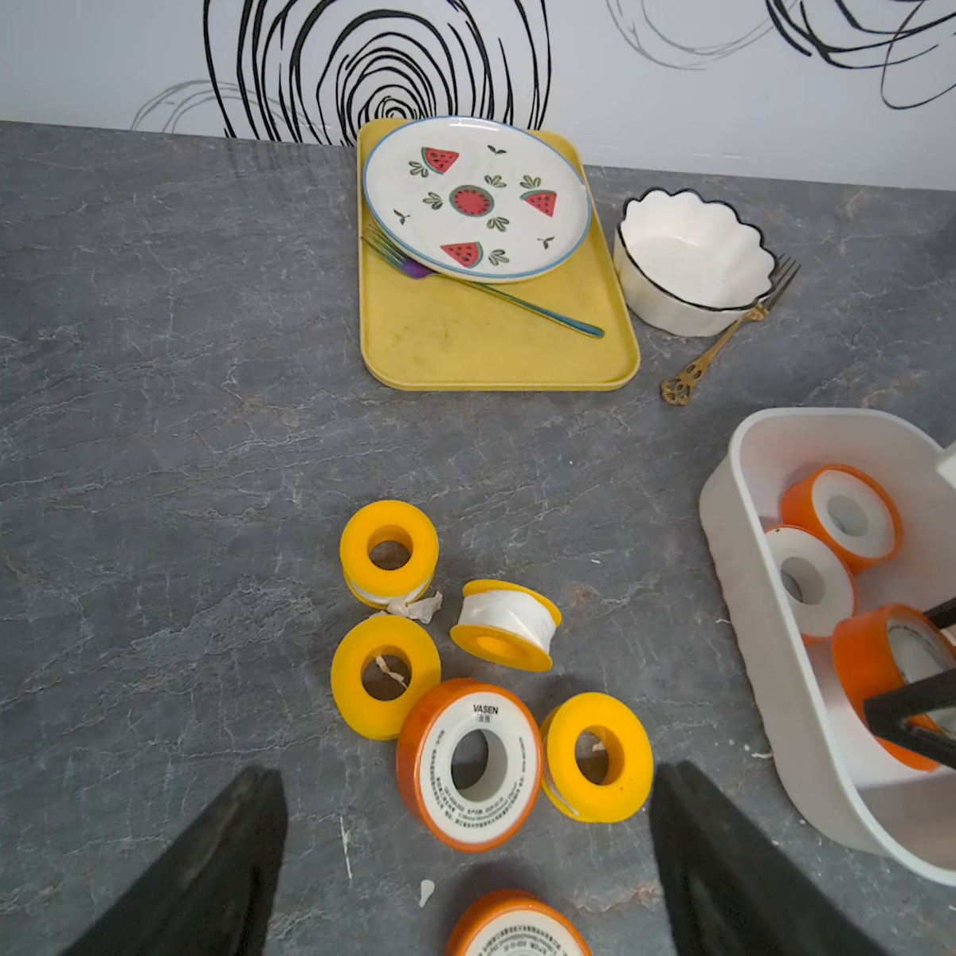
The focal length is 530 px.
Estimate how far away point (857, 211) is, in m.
0.59
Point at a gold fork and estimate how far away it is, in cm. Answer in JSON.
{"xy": [680, 386], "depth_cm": 43.5}
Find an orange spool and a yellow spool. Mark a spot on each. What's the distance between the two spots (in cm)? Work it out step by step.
Orange spool: pixel (473, 818), depth ~ 25.5 cm
Yellow spool: pixel (595, 715), depth ~ 29.0 cm
Offset across the image ~ 7.4 cm
Depth offset = 29.0 - 25.5 = 3.5 cm
Distance = sqrt(offset across the image**2 + depth offset**2) = sqrt(7.4**2 + 3.5**2) = 8.2 cm
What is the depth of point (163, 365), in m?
0.38
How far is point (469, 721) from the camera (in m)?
0.26
